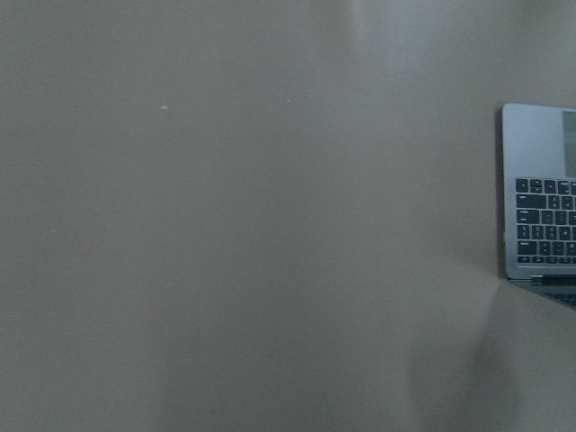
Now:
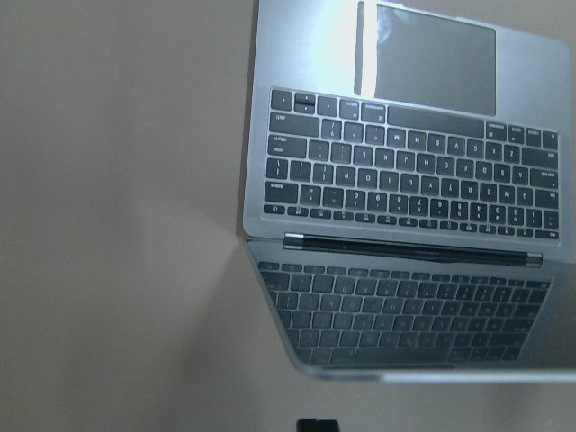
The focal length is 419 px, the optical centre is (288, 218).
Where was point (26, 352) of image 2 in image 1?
[331, 349]
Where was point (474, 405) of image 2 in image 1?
out of view
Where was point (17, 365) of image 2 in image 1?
[326, 358]
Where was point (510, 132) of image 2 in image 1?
out of view
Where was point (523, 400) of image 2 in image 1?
out of view
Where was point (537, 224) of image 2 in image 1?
out of view
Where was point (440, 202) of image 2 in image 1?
out of view
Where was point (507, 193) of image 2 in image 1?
out of view
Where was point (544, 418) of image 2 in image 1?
out of view
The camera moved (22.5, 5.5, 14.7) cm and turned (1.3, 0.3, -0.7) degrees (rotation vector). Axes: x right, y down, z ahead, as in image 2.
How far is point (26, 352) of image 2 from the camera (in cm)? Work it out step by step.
Same point in image 1: (331, 349)
Lens distortion: small
Without the rotation = (331, 349) rotated by (-1.3, -0.3, 0.7) degrees = (327, 360)
Disparity in x = 327 - 26 = 301 px
Pixels from centre = 327 - 288 = 39 px
Depth = (focal length × move right - pixels from centre × move ahead) / disparity = (419 × 22.5 - 39 × 14.7) / 301 = (9427.5 - 573.3) / 301 = 8854.2 / 301 = 29.4 cm
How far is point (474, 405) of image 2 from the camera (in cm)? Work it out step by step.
Same point in image 1: out of view, so can't triangulate
Depth ≈ 35.9 cm
